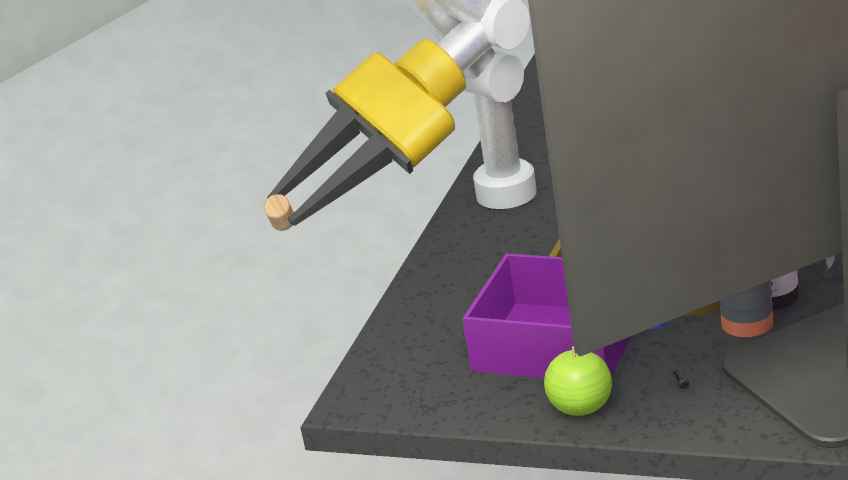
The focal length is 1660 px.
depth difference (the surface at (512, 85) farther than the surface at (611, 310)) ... 0.5 m
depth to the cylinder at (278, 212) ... 1.6 m
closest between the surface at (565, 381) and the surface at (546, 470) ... the surface at (565, 381)
